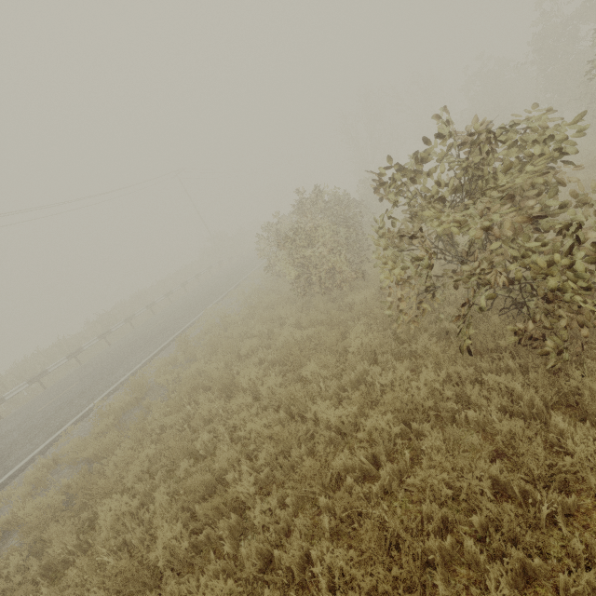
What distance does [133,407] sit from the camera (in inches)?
355

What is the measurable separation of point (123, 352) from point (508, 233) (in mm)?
16220

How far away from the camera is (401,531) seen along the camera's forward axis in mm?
3014

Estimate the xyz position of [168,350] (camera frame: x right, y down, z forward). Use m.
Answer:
(-5.60, 2.27, 12.84)

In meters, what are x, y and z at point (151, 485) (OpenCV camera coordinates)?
(-2.69, 3.44, 5.46)

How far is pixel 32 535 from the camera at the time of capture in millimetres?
5305

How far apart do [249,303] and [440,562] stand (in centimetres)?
1235

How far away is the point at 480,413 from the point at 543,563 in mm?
1940

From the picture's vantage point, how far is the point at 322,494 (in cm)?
391

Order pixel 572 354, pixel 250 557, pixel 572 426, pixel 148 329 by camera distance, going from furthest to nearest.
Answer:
pixel 148 329, pixel 572 354, pixel 250 557, pixel 572 426

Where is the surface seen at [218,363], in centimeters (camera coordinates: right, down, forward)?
(-218, 180, 816)

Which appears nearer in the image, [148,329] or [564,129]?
[564,129]

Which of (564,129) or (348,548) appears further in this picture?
(564,129)

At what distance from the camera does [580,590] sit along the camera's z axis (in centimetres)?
228

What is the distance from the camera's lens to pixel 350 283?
10.0 m

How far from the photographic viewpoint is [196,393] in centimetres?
768

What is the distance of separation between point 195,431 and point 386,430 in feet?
15.2

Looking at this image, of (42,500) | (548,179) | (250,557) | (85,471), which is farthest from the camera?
(85,471)

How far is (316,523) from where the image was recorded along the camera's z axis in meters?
3.83

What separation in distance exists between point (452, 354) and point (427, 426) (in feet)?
4.67

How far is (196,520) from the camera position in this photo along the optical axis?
15.3 feet

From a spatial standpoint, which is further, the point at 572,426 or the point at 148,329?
the point at 148,329
